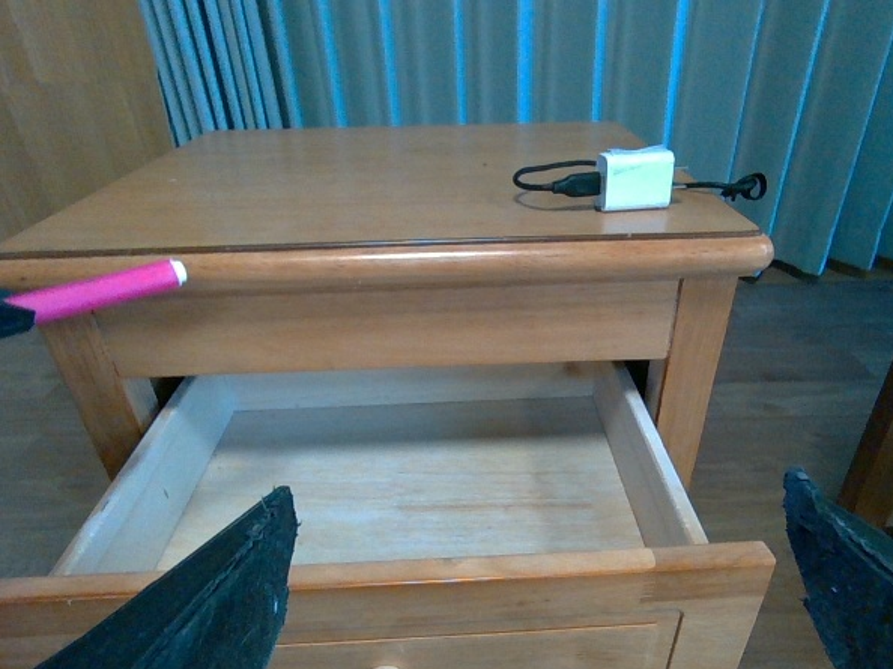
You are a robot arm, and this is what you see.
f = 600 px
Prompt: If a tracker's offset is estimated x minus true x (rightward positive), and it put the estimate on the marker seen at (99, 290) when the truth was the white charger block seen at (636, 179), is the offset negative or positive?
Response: negative

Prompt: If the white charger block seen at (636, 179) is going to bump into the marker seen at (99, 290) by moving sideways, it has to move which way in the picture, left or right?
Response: left

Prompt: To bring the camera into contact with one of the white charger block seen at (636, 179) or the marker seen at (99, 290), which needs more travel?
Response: the white charger block

